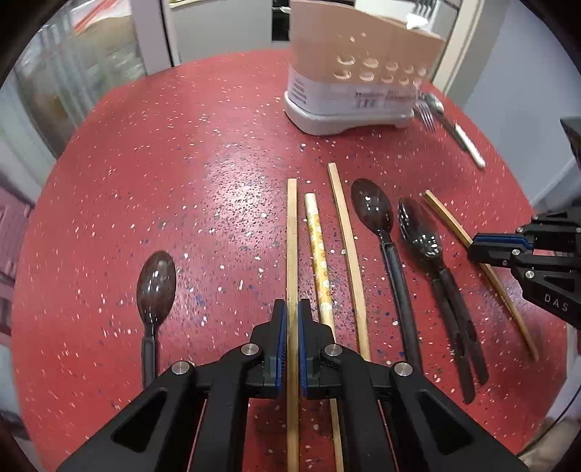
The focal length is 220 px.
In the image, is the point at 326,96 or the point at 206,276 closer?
the point at 206,276

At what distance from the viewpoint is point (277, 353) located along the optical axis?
0.078 m

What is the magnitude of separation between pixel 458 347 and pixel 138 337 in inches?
8.68

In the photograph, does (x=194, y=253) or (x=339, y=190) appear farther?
(x=339, y=190)

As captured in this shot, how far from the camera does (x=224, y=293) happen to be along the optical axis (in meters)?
0.131

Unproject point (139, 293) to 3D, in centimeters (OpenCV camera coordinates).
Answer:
(-10.3, 3.0, 12.3)

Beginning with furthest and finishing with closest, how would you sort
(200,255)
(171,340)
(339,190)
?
(339,190), (200,255), (171,340)

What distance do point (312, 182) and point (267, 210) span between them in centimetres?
4.3

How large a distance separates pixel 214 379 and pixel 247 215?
0.377 ft

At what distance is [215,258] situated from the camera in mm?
140

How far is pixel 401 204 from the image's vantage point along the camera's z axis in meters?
0.148

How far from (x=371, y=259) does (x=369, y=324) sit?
44mm

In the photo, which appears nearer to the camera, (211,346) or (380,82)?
(211,346)

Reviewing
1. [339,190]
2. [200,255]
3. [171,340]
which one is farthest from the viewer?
[339,190]

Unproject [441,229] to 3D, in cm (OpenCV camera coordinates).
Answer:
(12.6, -1.6, 16.0)

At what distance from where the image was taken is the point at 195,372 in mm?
67

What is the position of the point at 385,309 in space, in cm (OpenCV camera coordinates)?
(5.9, 3.9, 13.1)

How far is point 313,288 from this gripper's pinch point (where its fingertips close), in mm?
17

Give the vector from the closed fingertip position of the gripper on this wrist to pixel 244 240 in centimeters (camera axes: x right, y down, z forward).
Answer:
(-3.2, -4.0, 1.6)

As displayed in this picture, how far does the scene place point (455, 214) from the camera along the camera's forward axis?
169 millimetres

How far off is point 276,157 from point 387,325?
0.511 ft

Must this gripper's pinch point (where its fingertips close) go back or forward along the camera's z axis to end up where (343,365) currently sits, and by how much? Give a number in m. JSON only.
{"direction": "back", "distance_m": 0.061}

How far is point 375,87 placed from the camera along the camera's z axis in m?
0.157

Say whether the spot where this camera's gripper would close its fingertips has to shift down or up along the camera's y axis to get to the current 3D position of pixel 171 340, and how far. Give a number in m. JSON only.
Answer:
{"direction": "down", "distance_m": 0.022}

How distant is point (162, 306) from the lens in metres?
0.122

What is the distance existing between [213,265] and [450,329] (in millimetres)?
169

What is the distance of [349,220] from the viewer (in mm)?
157
